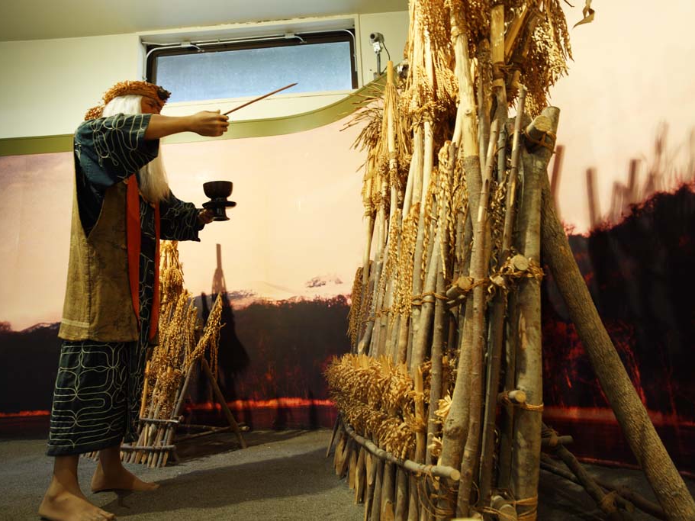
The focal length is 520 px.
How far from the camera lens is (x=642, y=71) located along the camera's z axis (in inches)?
82.3

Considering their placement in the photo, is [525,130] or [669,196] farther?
[669,196]

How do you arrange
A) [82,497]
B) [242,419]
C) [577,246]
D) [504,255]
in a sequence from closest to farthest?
[504,255]
[82,497]
[577,246]
[242,419]

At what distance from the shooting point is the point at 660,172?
2.00m

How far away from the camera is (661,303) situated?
1.96 m

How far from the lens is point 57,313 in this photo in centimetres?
385

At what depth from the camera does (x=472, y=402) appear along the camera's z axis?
4.30 ft

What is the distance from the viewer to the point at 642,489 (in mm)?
1860

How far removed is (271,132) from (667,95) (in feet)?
8.62

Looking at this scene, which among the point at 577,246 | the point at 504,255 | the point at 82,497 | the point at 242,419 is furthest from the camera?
the point at 242,419

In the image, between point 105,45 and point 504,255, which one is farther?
point 105,45

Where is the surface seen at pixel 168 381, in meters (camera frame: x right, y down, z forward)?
(-0.98, 0.66, 2.89)

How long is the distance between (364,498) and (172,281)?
6.35 feet

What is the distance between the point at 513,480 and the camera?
1.33 m

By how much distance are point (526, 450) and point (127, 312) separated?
153 cm

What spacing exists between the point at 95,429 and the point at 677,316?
218 cm

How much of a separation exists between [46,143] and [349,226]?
2412mm

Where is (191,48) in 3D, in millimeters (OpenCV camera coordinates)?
(-1265, -1727, 4306)

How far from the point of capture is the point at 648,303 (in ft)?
6.57

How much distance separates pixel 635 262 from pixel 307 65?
3021mm

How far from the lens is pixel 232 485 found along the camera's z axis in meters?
2.25

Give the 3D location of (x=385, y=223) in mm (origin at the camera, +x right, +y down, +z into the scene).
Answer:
(188, -184, 2574)

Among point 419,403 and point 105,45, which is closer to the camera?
point 419,403
